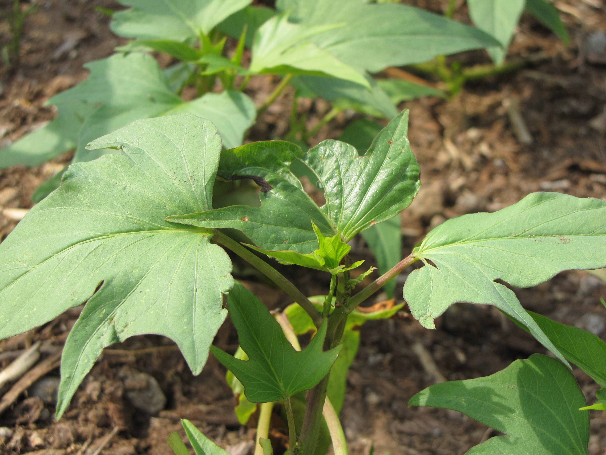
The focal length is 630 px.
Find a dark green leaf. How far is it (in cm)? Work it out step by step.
Position in the image: (271, 352)
Edges: (228, 309), (310, 387)
Apparent size = √((310 - 228)² + (387 - 309)²) = 113 px
True size ≈ 4.0 cm
Depth = focal length · true size / apparent size = 630 · 4.0 / 113 = 22.3 cm
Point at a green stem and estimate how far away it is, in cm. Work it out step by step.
Position in the image: (271, 275)
Edges: (215, 229), (323, 319)
Apparent size = √((323 - 215)² + (319 - 229)²) = 141 px
True size ≈ 5.1 cm
Depth = focal length · true size / apparent size = 630 · 5.1 / 141 = 22.8 cm
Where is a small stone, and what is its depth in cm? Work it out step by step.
Position in the image: (142, 391)
Edges: (122, 368), (161, 410)
Apparent size = √((161 - 122)² + (410 - 368)²) = 57 px
True size ≈ 2.7 cm
Depth = focal length · true size / apparent size = 630 · 2.7 / 57 = 29.8 cm
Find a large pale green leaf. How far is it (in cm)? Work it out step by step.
Position in the image: (337, 180)
Edges: (172, 220), (417, 167)
Apparent size = √((417 - 172)² + (220 - 167)²) = 251 px
True size ≈ 9.2 cm
Depth = focal length · true size / apparent size = 630 · 9.2 / 251 = 23.1 cm
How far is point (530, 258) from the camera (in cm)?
21.2
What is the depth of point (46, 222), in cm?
21.8
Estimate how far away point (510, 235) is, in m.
0.22
